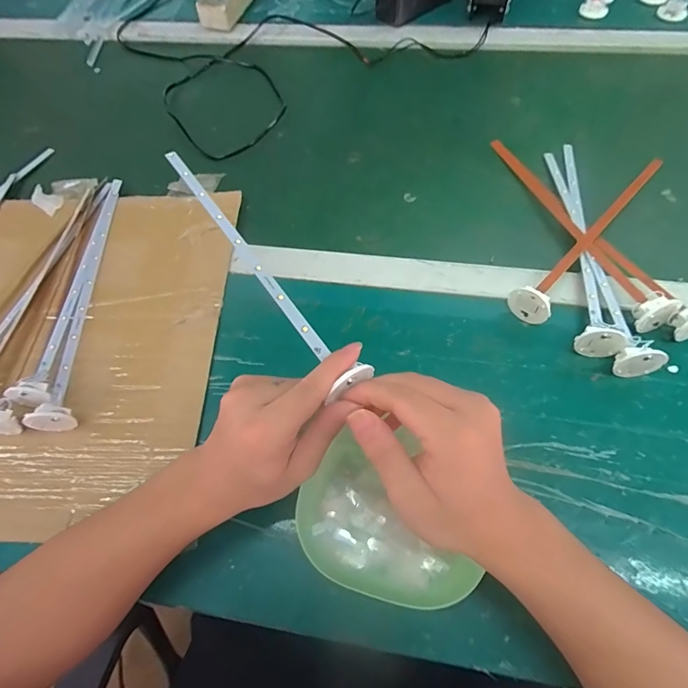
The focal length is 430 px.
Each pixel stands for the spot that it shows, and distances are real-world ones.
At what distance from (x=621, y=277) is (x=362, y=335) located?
25.4cm

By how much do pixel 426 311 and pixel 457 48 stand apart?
453mm

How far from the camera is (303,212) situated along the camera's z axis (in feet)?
1.589

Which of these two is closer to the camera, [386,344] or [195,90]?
[386,344]

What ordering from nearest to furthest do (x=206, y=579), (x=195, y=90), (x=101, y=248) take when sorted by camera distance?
(x=206, y=579)
(x=101, y=248)
(x=195, y=90)

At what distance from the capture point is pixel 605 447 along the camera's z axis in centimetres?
34.8

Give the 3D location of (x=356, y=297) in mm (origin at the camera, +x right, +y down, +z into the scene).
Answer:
(13, -47, 434)

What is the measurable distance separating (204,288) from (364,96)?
0.363 metres

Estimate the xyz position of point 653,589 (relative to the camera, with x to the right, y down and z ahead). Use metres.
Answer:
(0.224, 0.177, 0.308)

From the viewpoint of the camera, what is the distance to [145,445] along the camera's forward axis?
37.5 cm

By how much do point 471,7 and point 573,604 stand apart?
0.759 metres

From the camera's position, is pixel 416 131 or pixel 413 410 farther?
pixel 416 131

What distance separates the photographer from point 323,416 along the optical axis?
271 millimetres

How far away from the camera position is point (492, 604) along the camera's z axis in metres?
0.308

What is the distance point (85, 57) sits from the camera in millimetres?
688

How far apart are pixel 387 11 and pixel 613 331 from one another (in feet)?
1.967

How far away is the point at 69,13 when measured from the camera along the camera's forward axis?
71.1cm

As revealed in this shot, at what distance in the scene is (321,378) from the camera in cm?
26.0

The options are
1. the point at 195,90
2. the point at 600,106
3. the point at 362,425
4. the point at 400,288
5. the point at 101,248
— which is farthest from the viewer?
the point at 195,90

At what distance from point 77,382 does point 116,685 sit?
53.8 cm

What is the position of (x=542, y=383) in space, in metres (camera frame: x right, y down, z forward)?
(0.176, 0.035, 0.377)

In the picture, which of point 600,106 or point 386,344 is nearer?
point 386,344

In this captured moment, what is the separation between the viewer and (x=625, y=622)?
0.238 metres
